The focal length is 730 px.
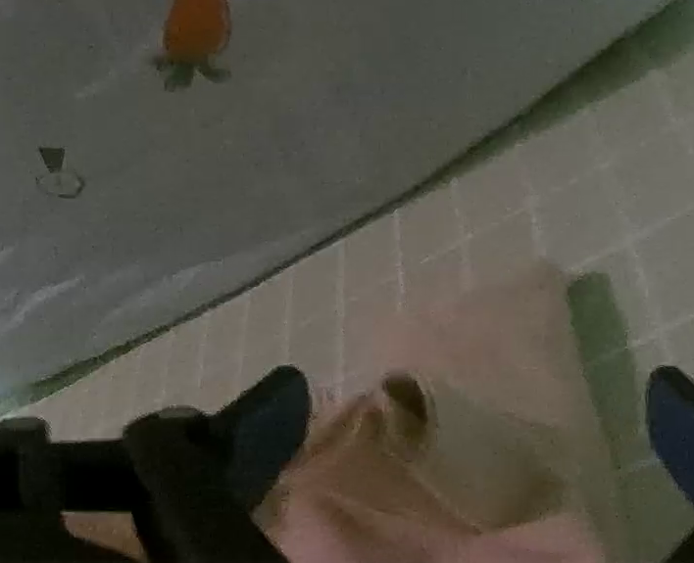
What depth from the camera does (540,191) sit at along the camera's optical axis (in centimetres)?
30.4

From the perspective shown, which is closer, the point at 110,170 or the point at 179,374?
the point at 110,170

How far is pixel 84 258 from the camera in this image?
0.410 metres

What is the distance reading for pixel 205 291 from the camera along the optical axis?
0.437 meters

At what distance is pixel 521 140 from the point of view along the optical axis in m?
0.330

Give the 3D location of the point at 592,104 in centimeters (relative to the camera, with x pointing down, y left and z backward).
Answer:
(-8.0, -11.0, -30.9)

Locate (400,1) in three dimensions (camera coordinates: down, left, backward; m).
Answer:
(-0.112, -0.019, -0.276)

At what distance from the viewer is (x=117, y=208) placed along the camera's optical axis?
372 mm

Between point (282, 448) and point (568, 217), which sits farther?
point (568, 217)

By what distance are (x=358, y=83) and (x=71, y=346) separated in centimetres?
31.0

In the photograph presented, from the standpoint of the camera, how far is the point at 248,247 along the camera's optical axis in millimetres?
402

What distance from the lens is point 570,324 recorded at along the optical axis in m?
0.255

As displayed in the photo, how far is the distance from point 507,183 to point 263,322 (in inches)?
6.11

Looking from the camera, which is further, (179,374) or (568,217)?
(179,374)

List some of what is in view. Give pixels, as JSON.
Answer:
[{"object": "pink garment", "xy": [469, 460]}]

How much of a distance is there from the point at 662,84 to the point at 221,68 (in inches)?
7.51

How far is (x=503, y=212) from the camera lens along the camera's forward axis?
1.026 ft

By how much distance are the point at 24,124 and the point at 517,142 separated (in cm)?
23.6
